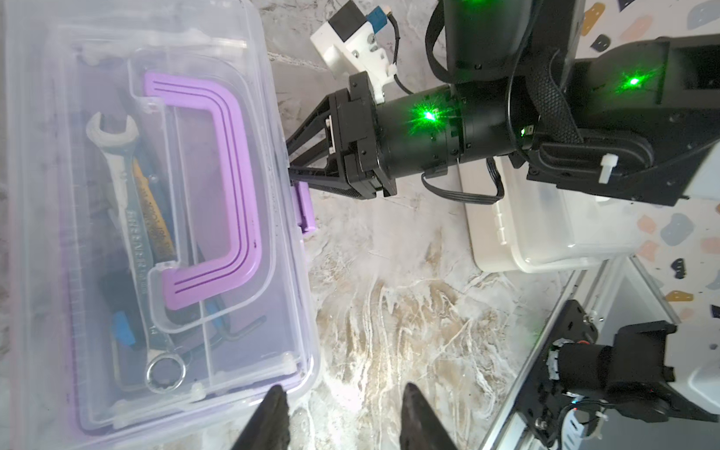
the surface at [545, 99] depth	178 mm
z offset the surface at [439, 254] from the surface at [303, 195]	172 mm
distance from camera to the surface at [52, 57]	146 mm
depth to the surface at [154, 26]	164 mm
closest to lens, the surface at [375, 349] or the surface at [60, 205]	The surface at [60, 205]
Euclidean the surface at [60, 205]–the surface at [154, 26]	105 mm
